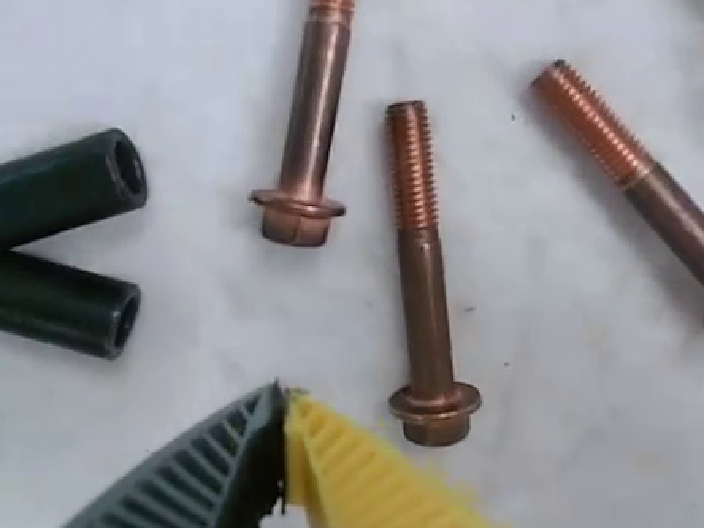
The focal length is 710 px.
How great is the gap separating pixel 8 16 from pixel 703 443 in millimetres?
184

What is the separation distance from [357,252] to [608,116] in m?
0.060

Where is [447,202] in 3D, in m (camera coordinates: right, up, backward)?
(0.021, 0.014, -0.159)

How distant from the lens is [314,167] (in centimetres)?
14.8

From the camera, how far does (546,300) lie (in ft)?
0.542

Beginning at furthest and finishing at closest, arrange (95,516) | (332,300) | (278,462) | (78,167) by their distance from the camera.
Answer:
(332,300)
(78,167)
(278,462)
(95,516)

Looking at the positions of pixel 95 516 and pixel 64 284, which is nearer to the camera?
pixel 95 516

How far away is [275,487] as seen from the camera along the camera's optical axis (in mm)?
116

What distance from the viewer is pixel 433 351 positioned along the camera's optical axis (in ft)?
0.530

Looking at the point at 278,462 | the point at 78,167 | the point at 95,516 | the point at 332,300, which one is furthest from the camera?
the point at 332,300

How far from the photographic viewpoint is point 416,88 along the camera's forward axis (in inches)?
5.98

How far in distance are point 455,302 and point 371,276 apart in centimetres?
2.0

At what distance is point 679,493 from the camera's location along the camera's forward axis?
0.178 m

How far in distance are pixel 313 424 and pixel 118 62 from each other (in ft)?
0.294

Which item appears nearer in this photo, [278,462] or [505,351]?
[278,462]

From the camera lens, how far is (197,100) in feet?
0.505

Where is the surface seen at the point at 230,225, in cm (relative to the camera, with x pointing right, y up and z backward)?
(-2.8, 0.9, -16.3)

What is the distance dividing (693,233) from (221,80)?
0.104 metres

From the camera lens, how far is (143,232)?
0.164 meters

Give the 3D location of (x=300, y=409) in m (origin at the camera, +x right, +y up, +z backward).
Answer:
(-0.009, -0.024, -0.119)

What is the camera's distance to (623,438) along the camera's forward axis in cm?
17.4

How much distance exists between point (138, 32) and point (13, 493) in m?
0.123

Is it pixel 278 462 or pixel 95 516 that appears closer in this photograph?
pixel 95 516
